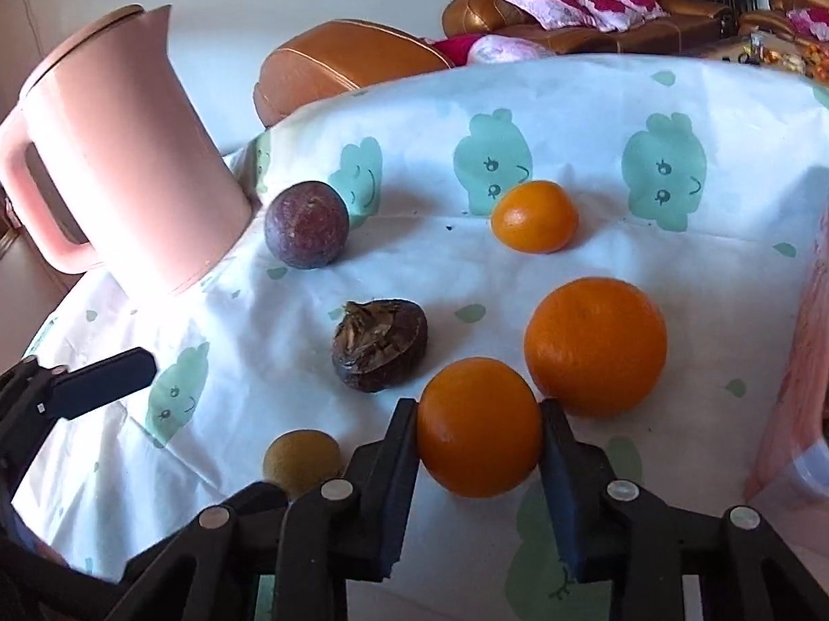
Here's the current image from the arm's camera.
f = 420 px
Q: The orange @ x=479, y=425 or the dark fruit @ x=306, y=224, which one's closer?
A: the orange
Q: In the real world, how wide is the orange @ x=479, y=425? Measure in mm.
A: 32 millimetres
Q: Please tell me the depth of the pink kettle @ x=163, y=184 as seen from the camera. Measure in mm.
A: 222 millimetres
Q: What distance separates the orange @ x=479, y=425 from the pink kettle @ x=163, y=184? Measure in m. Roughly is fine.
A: 0.28 metres
